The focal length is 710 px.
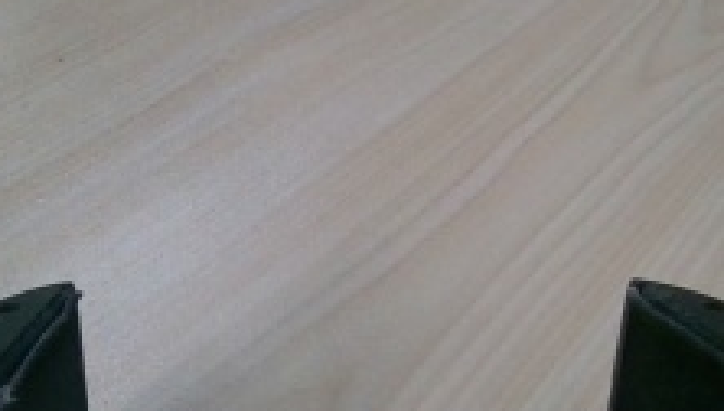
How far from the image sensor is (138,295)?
5.45 inches

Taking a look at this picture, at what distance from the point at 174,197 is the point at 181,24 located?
0.165 ft

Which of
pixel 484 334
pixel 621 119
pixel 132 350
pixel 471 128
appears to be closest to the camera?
pixel 132 350

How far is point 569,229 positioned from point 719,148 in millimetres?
66

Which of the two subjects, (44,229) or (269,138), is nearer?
(44,229)

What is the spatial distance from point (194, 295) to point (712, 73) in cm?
18.3

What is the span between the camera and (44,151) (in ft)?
0.48

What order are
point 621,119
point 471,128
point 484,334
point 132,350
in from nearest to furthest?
point 132,350 < point 484,334 < point 471,128 < point 621,119

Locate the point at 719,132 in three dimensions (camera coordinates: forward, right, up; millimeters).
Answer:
(226, 105, 21)

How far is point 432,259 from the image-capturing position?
6.58 inches

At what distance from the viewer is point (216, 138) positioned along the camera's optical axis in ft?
0.54

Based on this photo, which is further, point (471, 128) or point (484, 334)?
point (471, 128)

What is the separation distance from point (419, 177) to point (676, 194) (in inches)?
3.02

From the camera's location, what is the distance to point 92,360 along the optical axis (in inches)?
5.06

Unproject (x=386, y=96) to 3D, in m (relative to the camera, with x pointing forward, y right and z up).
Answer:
(0.189, 0.006, 0.028)

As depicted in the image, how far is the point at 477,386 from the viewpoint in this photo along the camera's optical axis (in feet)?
0.51

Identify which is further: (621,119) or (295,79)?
(621,119)

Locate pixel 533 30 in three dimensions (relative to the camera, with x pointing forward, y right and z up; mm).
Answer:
(221, 49, 51)

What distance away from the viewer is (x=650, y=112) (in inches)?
8.66

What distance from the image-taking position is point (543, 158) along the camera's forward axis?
0.642 feet

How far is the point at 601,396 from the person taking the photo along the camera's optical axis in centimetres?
16.3

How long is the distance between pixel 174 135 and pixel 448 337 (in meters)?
0.08

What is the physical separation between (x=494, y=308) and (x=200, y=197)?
7.1 cm
